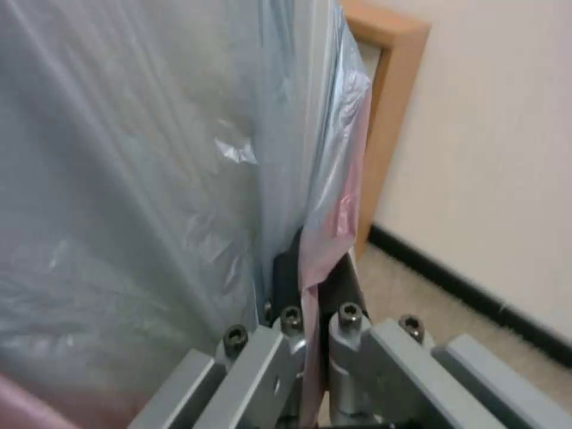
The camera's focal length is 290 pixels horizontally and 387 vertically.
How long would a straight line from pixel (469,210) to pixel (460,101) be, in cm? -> 19.0 cm
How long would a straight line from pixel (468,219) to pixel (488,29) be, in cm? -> 30.4 cm
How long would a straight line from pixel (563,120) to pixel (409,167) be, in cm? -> 27.9 cm
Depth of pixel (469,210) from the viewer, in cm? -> 66.5 cm
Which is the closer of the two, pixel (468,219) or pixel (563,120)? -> pixel (563,120)
